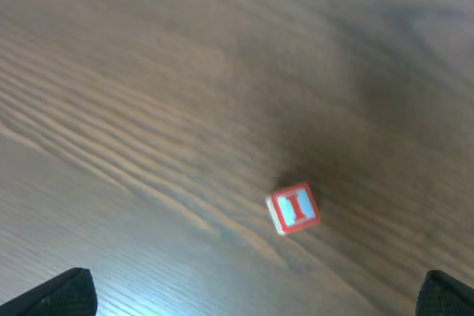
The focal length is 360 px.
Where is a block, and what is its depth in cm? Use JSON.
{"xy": [295, 216], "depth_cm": 25.3}
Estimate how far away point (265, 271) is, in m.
0.274
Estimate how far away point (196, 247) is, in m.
0.277
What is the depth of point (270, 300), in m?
0.270
